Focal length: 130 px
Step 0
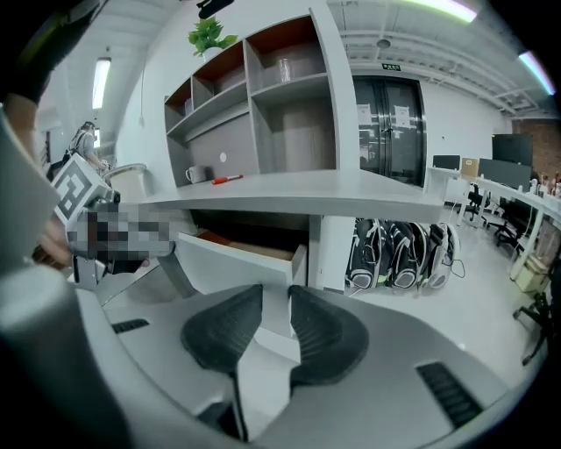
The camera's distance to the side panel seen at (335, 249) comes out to 581mm.
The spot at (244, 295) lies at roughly 88mm from the camera.
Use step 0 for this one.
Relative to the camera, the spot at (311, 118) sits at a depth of 403mm.
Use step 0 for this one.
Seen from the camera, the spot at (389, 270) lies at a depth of 636mm.
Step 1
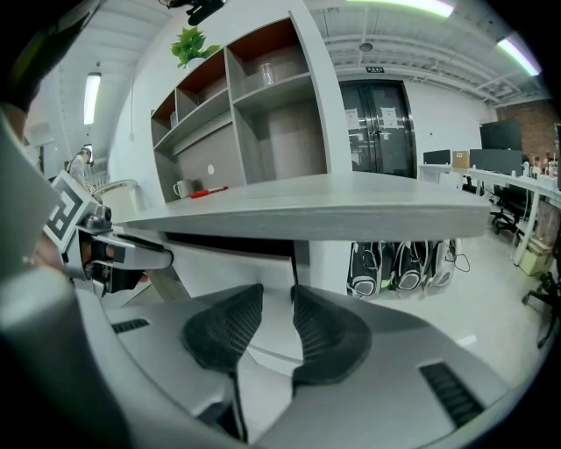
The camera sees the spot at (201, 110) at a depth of 371mm.
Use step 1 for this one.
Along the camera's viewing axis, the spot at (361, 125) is 2244mm out.
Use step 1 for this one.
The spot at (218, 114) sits 443mm from the camera.
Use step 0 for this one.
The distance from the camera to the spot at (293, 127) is 440mm.
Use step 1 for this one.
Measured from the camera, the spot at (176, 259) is 144mm away.
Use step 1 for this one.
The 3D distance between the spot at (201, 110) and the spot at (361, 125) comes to 3250mm.
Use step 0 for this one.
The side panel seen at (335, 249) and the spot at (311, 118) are 552mm apart.
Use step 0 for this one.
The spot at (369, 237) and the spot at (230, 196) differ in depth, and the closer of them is the spot at (230, 196).
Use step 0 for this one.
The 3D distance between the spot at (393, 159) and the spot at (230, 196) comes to 3570mm.
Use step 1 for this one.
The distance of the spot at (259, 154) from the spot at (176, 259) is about 451mm.
